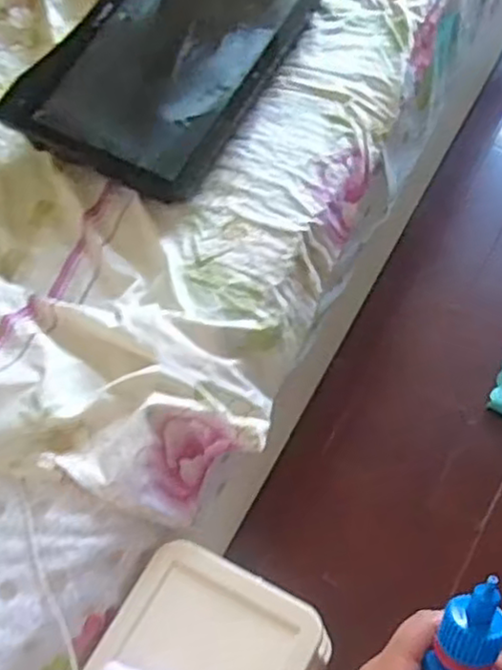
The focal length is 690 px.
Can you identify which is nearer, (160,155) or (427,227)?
(160,155)

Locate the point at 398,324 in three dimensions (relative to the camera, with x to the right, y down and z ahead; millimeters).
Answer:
(329, -18, 1520)

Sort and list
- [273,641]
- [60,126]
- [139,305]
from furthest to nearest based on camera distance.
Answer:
[60,126]
[139,305]
[273,641]

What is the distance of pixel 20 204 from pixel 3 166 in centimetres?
9.3

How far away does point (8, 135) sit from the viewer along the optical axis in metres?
1.34

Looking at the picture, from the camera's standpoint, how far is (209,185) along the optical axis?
1.19m

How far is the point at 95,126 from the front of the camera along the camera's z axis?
120.9 cm

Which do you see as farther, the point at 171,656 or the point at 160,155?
the point at 160,155

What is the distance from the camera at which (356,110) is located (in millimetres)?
1230

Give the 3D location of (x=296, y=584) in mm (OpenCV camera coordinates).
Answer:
(86, 479, 1255)

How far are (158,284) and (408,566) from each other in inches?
27.96

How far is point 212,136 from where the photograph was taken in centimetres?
120.0

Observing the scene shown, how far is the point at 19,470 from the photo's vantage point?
99.4cm

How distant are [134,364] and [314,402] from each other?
1.679 feet

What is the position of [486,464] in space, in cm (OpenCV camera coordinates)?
(48.2, 26.4, 134.4)

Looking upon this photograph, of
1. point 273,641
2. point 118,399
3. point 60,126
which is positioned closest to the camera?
point 273,641

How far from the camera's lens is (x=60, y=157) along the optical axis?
4.089ft

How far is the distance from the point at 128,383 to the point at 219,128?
47.3cm

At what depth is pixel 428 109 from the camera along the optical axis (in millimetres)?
1454

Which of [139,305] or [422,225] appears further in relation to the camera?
[422,225]

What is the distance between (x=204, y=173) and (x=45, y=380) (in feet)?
1.42

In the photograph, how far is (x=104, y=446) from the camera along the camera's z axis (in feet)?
3.16

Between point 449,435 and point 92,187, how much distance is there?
0.82 metres
